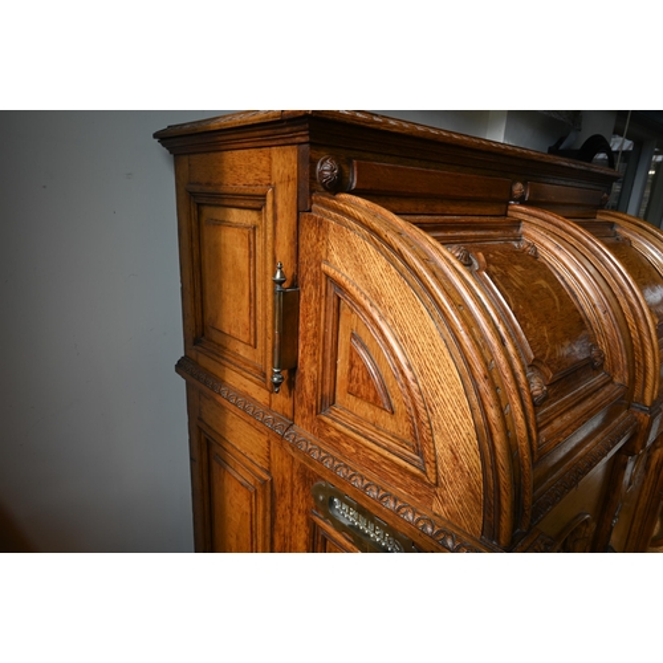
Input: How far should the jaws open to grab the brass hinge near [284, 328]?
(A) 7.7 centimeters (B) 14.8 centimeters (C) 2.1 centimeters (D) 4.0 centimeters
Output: (D) 4.0 centimeters
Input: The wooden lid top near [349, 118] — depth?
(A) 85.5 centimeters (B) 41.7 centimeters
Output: (A) 85.5 centimeters
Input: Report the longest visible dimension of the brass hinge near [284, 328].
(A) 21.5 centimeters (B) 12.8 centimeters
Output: (A) 21.5 centimeters
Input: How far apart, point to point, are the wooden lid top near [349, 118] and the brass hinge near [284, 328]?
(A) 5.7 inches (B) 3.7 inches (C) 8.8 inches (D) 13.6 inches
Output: (D) 13.6 inches
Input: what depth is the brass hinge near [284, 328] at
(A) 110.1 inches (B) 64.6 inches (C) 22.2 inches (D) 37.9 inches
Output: (D) 37.9 inches
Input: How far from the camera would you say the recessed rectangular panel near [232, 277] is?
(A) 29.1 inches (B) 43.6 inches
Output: (B) 43.6 inches
